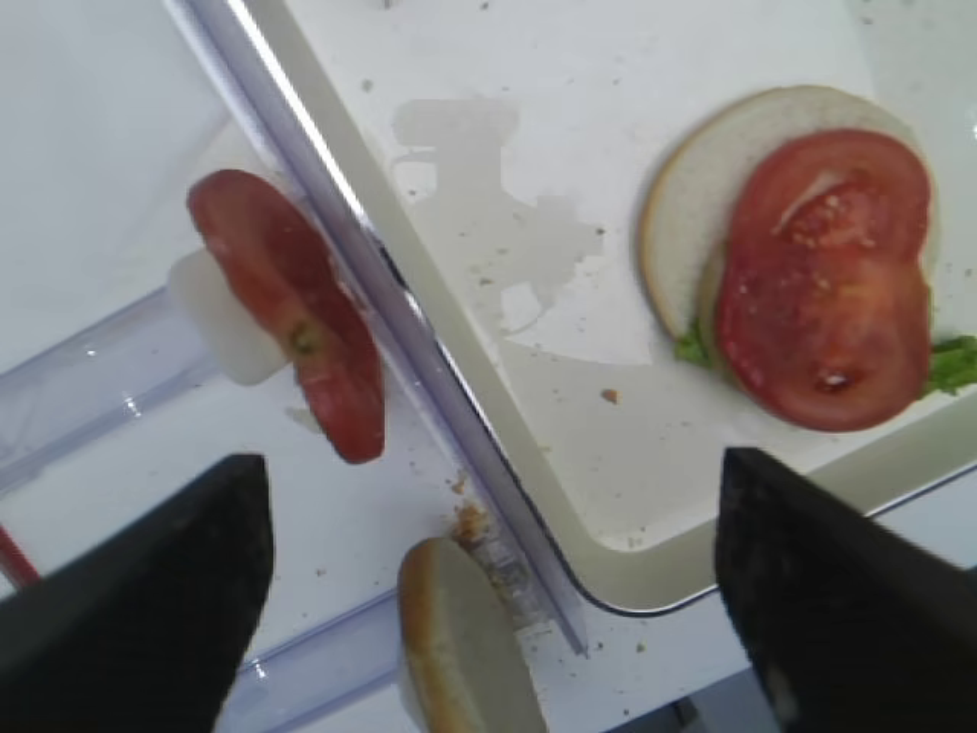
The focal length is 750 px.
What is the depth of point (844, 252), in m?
0.230
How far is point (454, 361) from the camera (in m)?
0.243
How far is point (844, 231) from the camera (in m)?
0.231
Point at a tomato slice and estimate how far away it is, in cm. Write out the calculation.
Pixel: (272, 255)
Edges: (218, 172), (384, 427)
Size in the image = √((384 − 218)² + (427 − 172)²) = 304 px
Real size ≈ 8.4 cm
Depth = focal length × real size ÷ size in the image = 750 × 8.4 ÷ 304 = 20.7 cm
